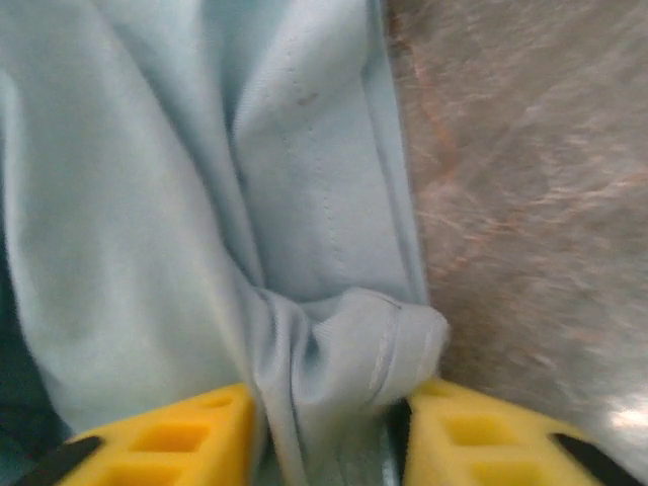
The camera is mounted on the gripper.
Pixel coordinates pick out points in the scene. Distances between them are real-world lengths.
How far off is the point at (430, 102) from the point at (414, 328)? 1.9 inches
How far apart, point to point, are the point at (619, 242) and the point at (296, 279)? 2.7 inches
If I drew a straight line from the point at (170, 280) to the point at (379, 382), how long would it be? 2.0 inches
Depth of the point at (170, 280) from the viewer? 3.6 inches
